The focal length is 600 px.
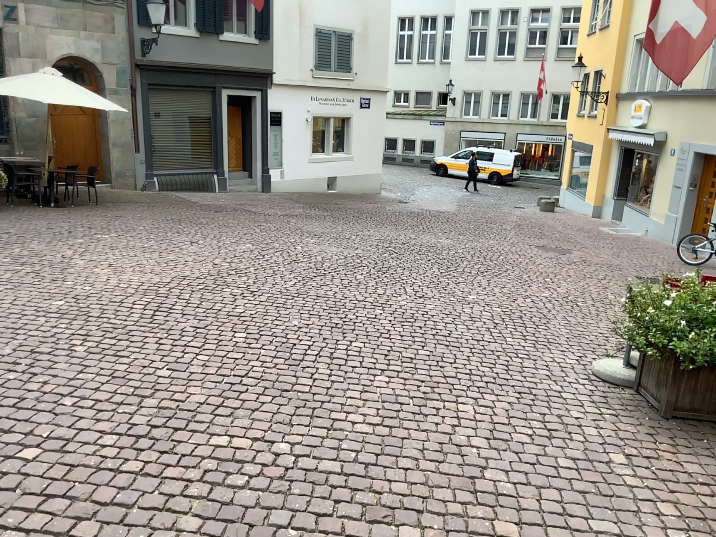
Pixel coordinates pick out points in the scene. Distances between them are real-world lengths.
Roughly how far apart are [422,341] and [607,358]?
1.49m

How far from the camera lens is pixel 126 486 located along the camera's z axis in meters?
2.51

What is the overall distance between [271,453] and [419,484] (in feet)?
2.38

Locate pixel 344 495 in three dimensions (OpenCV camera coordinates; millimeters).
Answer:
(-35, 983, 2592)

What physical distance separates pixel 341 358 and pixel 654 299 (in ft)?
7.12

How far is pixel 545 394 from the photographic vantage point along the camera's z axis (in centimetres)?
400

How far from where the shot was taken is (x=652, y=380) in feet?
13.3

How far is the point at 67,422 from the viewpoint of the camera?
9.89 ft

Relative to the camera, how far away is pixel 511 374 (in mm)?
4316

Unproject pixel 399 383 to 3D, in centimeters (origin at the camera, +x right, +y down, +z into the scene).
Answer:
(32, 76, 396)

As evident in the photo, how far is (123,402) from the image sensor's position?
329 centimetres

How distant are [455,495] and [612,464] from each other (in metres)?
0.98

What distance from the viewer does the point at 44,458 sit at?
266cm

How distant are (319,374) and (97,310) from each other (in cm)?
215

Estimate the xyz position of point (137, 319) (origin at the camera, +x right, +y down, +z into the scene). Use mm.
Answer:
(-1726, 402, 4789)

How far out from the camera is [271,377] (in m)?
3.85

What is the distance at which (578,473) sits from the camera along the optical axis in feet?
9.75
